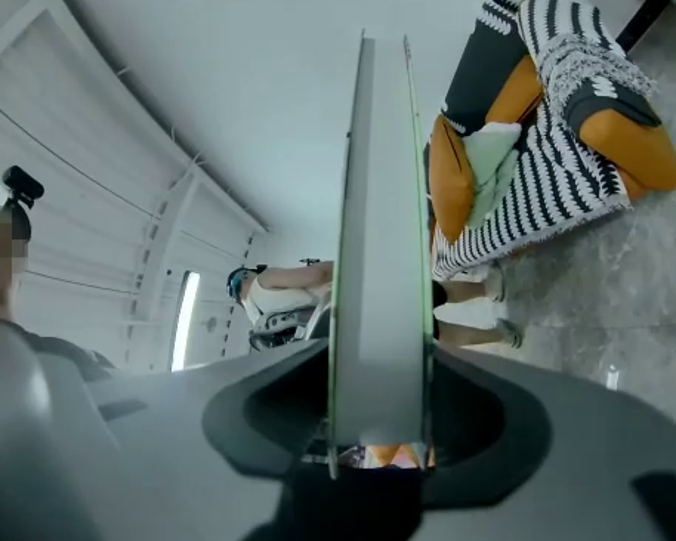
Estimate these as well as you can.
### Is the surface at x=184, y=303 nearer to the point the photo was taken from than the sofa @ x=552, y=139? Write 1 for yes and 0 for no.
0

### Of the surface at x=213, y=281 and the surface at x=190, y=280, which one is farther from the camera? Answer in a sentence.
The surface at x=213, y=281 sits farther back.

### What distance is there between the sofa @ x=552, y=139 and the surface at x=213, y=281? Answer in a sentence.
That's roughly 3.66 m.

